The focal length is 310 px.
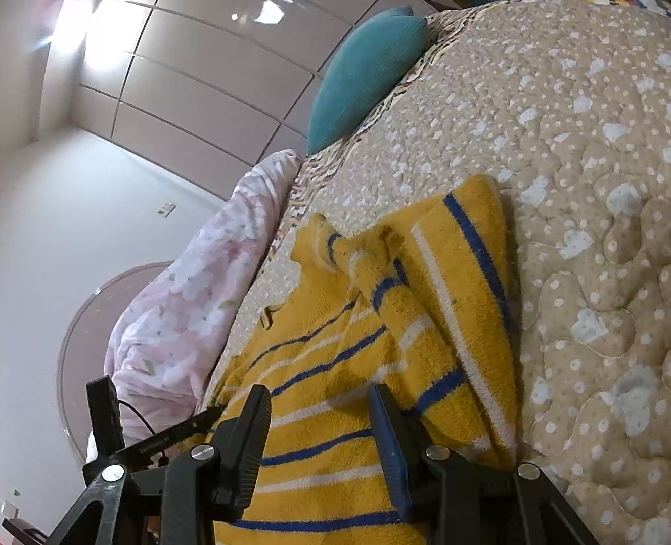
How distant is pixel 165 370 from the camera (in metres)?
0.633

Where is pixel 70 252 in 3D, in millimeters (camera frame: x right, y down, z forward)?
(-1642, -190, 1419)

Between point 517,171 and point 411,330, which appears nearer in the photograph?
point 411,330

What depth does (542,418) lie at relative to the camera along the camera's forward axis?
0.066 meters

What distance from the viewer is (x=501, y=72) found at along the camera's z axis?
0.182 metres

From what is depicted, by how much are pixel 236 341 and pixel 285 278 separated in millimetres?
194

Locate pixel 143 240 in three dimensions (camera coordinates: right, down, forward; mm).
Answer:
(-1273, -247, 1788)

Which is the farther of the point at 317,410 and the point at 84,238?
the point at 84,238

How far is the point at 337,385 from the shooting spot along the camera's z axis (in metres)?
0.134

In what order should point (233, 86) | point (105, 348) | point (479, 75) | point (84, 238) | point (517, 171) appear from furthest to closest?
point (233, 86) > point (84, 238) > point (105, 348) > point (479, 75) > point (517, 171)

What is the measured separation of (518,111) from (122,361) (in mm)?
931

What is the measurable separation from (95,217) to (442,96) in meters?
2.223

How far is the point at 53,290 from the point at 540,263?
6.720ft

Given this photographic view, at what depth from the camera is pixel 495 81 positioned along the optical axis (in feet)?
0.605

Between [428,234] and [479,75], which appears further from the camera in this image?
[479,75]

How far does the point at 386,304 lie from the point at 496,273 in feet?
0.146

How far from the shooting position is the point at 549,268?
0.090 metres

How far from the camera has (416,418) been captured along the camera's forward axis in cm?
9.0

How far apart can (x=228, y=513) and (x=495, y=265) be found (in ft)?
0.373

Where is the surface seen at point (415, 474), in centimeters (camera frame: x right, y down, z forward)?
(2.1, 5.0, 6.5)

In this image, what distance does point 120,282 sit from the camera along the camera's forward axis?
1.482 m

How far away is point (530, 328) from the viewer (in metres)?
0.086

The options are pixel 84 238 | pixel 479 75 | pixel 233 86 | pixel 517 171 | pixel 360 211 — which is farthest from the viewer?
pixel 233 86
